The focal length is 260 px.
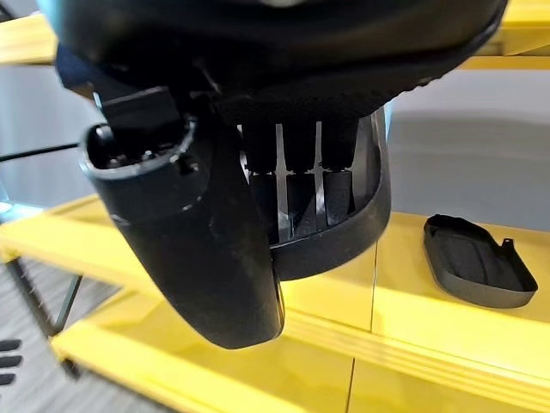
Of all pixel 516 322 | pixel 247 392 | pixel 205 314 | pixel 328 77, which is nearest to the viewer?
pixel 328 77

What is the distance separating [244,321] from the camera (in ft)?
0.266

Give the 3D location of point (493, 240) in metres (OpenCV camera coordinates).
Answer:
(0.404, 0.047, 0.476)

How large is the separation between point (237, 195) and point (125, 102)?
3.0 cm

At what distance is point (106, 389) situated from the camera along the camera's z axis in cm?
75.4

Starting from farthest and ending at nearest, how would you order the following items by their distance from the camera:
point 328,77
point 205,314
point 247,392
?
point 247,392, point 205,314, point 328,77

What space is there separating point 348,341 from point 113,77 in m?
0.363

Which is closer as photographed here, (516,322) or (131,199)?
(131,199)

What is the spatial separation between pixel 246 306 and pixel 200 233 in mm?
31

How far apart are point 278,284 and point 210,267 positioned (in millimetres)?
31

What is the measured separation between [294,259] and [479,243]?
0.536 m

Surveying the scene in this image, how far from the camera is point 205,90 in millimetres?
55

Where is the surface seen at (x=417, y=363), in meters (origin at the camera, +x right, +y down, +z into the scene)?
(0.172, 0.178, 0.312)

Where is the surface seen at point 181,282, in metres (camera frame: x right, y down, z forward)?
(-0.024, 0.018, 0.068)

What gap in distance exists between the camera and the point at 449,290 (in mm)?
388

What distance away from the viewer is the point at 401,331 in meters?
0.330

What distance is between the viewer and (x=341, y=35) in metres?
0.044

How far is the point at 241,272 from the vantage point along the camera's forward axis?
71mm

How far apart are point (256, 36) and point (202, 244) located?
44mm

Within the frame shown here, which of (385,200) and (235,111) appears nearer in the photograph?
(235,111)

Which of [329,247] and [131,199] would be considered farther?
[329,247]

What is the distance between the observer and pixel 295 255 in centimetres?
8.5

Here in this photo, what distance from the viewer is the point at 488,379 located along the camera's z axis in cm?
29.0
